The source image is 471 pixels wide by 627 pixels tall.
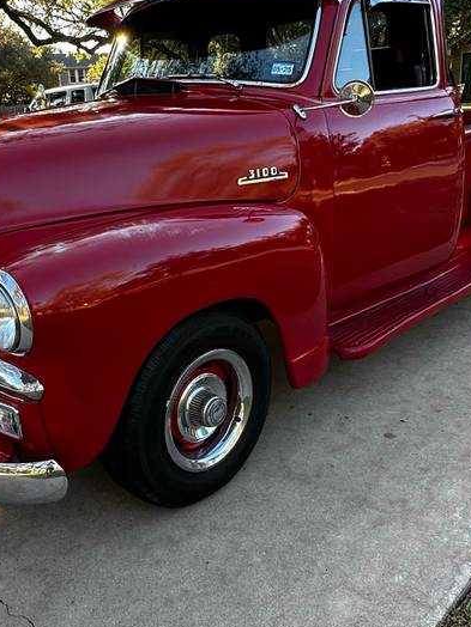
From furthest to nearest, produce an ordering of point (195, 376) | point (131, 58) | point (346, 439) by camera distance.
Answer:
point (131, 58), point (346, 439), point (195, 376)

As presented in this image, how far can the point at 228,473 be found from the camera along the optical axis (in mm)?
2777

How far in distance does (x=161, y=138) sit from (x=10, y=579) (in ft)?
5.72

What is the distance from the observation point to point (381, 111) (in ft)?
11.2

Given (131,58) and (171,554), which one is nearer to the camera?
(171,554)

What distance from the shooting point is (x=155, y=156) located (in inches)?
100

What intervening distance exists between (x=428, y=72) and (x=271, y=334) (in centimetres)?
179

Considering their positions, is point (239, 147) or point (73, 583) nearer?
point (73, 583)

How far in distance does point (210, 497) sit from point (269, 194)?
1314 millimetres

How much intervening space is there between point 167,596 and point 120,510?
1.80 feet

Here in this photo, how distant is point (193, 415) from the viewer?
2.58m

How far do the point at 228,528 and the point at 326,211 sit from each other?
1519 millimetres

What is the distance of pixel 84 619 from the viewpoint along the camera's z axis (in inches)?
84.0

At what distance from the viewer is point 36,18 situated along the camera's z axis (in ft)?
37.6

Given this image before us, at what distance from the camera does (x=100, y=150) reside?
2450 mm

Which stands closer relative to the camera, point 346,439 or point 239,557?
point 239,557

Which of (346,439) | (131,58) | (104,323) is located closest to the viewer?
(104,323)

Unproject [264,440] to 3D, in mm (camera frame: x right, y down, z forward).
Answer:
(135, 615, 3177)

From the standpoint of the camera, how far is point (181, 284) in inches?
90.3

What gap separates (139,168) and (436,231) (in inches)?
84.2

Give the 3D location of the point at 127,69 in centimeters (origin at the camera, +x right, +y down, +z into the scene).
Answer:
(-61, -138, 376)

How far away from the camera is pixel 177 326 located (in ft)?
7.87

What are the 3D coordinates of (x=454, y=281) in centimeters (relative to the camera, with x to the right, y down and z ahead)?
(135, -19, 416)
